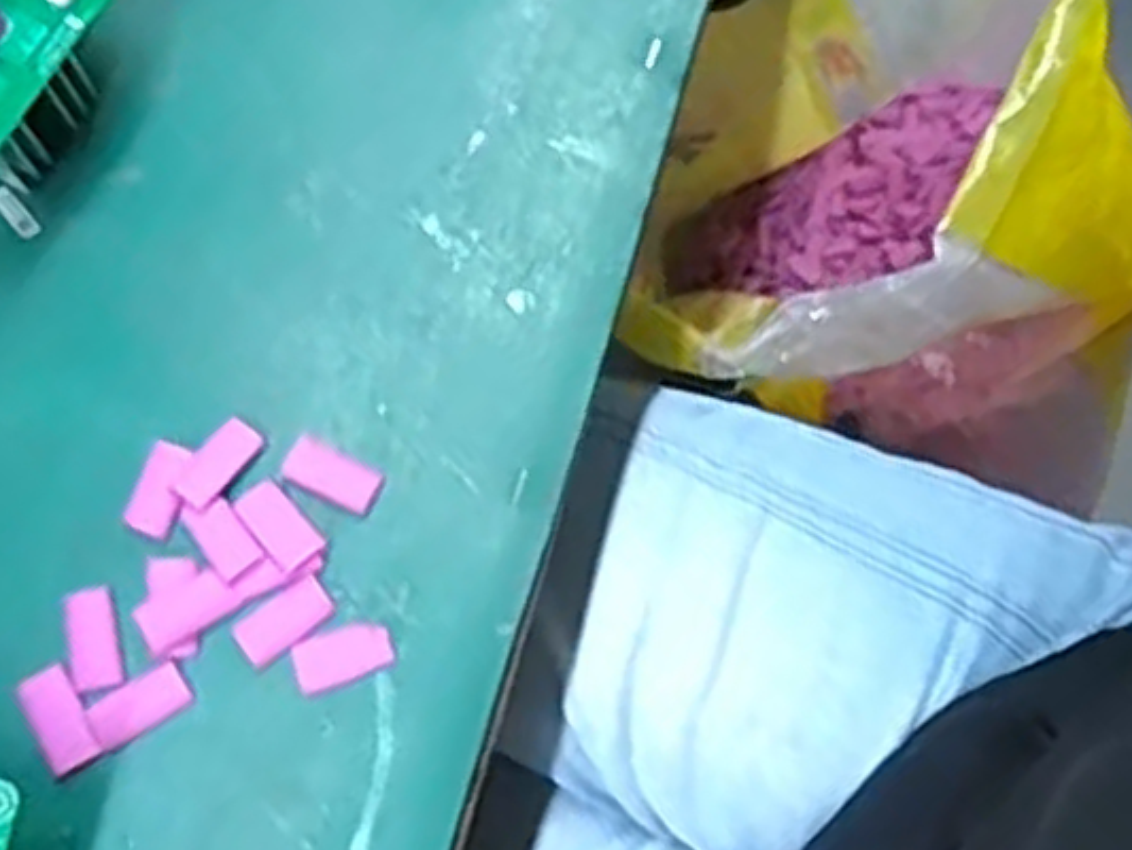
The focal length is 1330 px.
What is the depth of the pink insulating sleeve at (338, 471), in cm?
35.3
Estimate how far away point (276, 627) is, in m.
0.34
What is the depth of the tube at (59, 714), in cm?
33.6
